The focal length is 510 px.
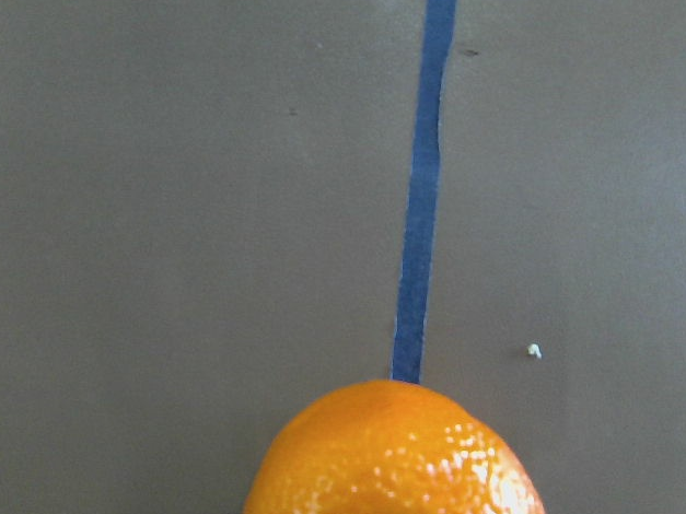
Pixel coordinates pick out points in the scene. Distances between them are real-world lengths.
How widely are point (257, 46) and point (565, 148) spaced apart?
0.356 feet

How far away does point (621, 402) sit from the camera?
0.542ft

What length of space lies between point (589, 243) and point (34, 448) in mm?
190

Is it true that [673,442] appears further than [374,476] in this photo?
Yes

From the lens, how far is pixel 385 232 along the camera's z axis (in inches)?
6.54

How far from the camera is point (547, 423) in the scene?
6.45 inches

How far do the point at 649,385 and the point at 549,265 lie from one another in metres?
0.051

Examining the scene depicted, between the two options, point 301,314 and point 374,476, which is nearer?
point 374,476

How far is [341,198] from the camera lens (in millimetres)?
166

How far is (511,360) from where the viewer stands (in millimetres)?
165

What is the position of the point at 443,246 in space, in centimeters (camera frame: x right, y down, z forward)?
(3.3, -0.3, 16.7)

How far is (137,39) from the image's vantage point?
0.550 feet

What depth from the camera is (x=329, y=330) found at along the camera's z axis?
0.536 ft

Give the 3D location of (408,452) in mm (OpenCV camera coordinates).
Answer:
(15, 44, 114)

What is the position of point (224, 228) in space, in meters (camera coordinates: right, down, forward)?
(-0.038, -0.009, 0.165)

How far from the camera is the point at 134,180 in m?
0.164

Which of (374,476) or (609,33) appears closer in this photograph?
(374,476)

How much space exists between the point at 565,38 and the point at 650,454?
0.464 feet

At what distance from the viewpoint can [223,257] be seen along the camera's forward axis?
16.4cm

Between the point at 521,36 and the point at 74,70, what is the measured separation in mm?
150

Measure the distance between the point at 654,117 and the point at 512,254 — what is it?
0.069 metres
